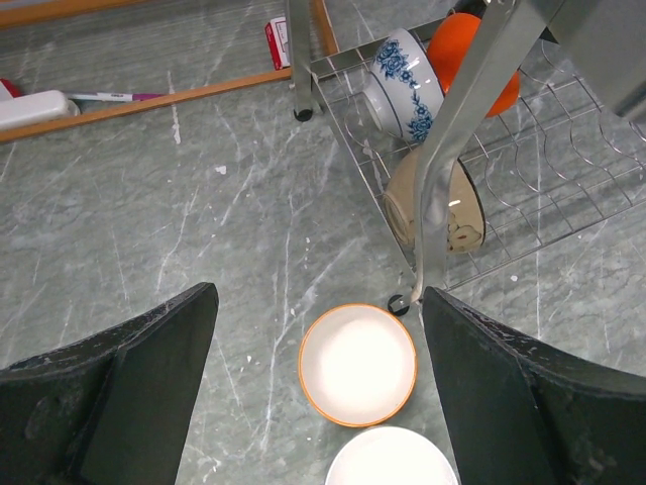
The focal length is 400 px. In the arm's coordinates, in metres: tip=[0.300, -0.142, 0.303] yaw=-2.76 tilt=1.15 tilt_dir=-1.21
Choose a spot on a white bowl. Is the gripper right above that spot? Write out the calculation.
White bowl: pixel (357, 361)
Spot straight below the gripper: (315, 335)
Offset right in the image ≈ 0.044 m
Offset up in the image ≈ -0.024 m
Image right, in the arm's axes = (cos(yaw), sin(yaw)) = (cos(-2.76), sin(-2.76)) = (-0.928, -0.372)
Image up, in the arm's axes = (-sin(yaw), cos(yaw)) = (0.372, -0.928)
Move = offset right * image right + offset up * image up = 0.044 * (-0.928, -0.372) + (-0.024) * (0.372, -0.928) = (-0.050, 0.006) m
New position = tip + move = (0.300, -0.142) + (-0.050, 0.006) = (0.250, -0.136) m
Length of the move = sqrt((-0.050)^2 + 0.006^2) = 0.050 m
Lined up (within 0.02 m)? 0.050 >= 0.02, so no
